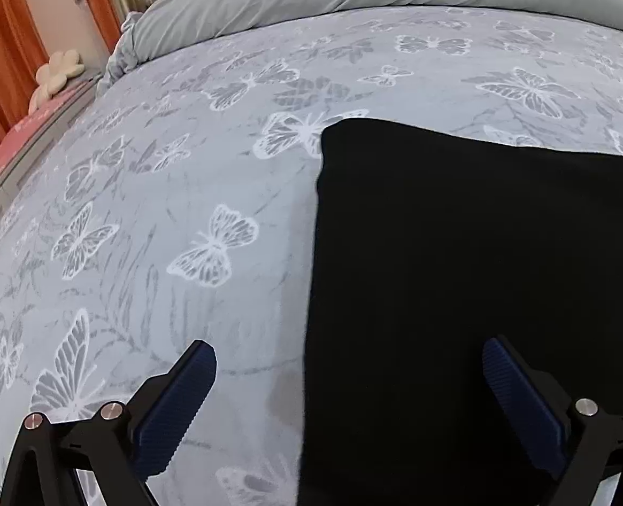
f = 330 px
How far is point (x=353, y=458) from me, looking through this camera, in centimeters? 11.6
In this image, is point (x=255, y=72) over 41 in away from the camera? No.
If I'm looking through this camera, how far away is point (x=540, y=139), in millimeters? 236
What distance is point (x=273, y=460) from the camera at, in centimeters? 14.2
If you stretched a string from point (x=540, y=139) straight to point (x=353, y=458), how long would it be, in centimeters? 29.7
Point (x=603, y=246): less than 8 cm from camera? No.
